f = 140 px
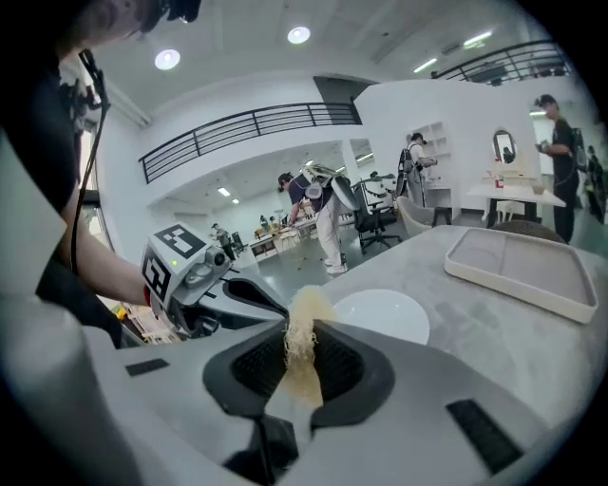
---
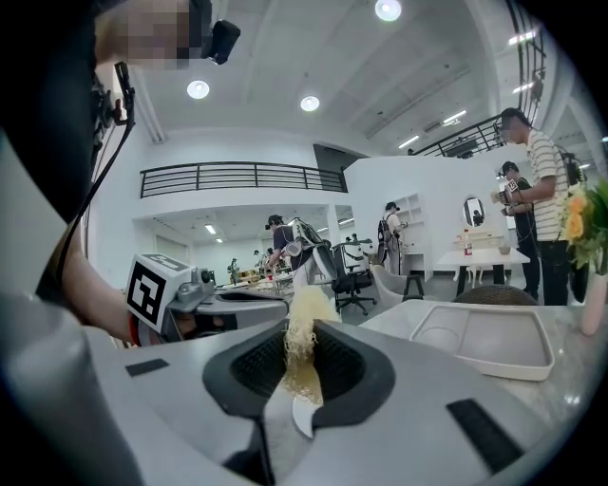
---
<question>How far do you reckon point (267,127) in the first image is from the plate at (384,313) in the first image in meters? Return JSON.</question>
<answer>{"value_m": 4.08}</answer>
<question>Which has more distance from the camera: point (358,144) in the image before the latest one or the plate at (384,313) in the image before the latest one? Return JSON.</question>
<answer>{"value": "point (358,144) in the image before the latest one"}</answer>
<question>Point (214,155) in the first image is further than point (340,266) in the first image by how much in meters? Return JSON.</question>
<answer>{"value_m": 0.81}</answer>
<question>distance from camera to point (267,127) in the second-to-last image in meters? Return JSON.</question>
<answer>{"value_m": 2.78}</answer>
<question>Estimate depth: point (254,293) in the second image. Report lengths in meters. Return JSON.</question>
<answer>{"value_m": 0.19}</answer>
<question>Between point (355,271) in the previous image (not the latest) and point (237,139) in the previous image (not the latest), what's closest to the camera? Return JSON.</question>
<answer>{"value": "point (355,271) in the previous image (not the latest)"}</answer>
